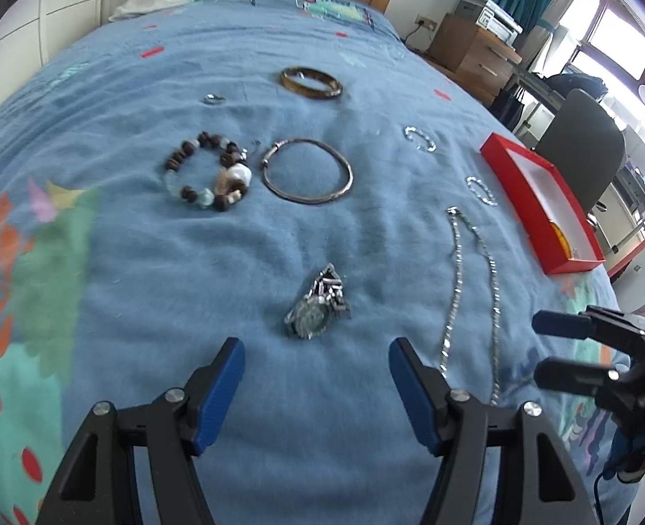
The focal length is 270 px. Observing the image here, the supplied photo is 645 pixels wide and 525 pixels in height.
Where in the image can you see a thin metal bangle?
(306, 171)

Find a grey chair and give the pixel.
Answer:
(585,141)

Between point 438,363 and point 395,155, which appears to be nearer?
point 438,363

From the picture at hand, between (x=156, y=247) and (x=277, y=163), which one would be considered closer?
(x=156, y=247)

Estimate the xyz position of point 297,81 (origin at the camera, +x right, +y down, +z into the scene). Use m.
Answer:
(-0.028, -0.211, 0.262)

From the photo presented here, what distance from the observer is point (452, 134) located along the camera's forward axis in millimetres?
312

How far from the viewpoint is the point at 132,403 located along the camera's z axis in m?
0.09

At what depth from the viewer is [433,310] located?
0.16 meters

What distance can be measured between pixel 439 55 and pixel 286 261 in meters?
2.08

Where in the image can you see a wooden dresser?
[474,53]

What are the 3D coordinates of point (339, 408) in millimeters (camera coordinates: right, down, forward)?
(8, 69, 115)

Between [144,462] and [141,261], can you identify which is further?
[141,261]

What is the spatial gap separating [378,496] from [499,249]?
0.21 meters

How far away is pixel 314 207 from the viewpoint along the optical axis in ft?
0.58

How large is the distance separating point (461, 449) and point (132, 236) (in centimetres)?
17.5

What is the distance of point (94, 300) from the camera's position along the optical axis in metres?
0.10

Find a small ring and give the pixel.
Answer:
(214,99)

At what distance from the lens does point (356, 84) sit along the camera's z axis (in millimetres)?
306

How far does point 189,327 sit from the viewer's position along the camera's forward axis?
117 mm

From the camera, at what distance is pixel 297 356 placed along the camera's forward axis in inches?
4.96

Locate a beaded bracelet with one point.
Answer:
[209,177]

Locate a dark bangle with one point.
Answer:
(311, 82)
